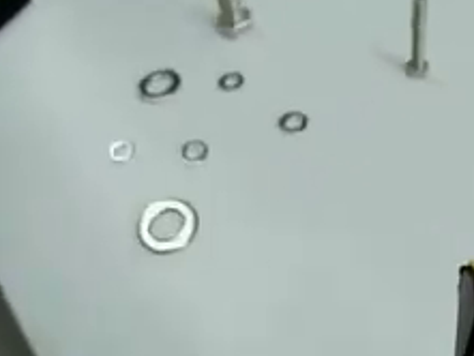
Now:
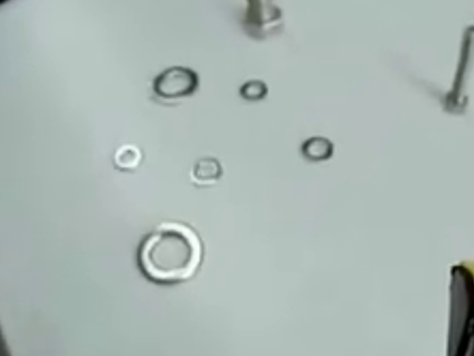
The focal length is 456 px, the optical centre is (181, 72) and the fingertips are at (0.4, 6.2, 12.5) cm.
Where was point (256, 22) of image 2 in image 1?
[228, 24]
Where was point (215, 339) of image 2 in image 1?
[214, 300]
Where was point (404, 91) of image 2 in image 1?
[371, 66]
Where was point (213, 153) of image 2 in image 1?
[199, 137]
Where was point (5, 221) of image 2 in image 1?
[11, 223]
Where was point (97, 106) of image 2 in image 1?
[89, 112]
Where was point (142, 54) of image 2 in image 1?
[127, 63]
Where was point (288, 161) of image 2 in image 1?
[267, 136]
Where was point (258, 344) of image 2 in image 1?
[255, 300]
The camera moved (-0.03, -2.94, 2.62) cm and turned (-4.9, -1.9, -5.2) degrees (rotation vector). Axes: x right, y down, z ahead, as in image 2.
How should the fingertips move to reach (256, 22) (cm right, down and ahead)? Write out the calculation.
In image 1: (228, 24)
Lens distortion: small
Without the rotation = (228, 24) rotated by (4.9, 1.9, 5.2) degrees = (250, -11)
Parallax in y = -11 - 22 = -33 px
Pixels from centre = -11 - 72 = -83 px
Depth = (focal length · move down - pixels from centre · move ahead) / parallax = (456 · (-2.94) - (-83) · 2.62) / (-33) = (-1340.64 - (-217.46)) / (-33) = -1123.18 / (-33) = 34.0 cm
Right of the camera = (x - centre x) · depth / focal length = (256 - 181) · 34.0 / 456 = 5.6 cm
Down from the camera = (y - centre y) · depth / focal length = (22 - 72) · 34.0 / 456 = -3.7 cm
From the fingertips = (right, down, depth) - fingertips = (5.6, -3.7, 34.0) - (0.4, 6.2, 12.5) = (5.2, -9.9, 21.5) cm
Between the fingers? no
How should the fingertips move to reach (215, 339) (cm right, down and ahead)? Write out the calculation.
In image 1: (214, 300)
Lens distortion: too large to triangulate
Depth by eye ≈ 18.3 cm
Right of the camera ≈ 1.6 cm
Down from the camera ≈ 12.3 cm
From the fingertips = (right, down, depth) - fingertips = (1.6, 12.3, 18.3) - (0.4, 6.2, 12.5) = (1.2, 6.1, 5.8) cm
Between the fingers? no
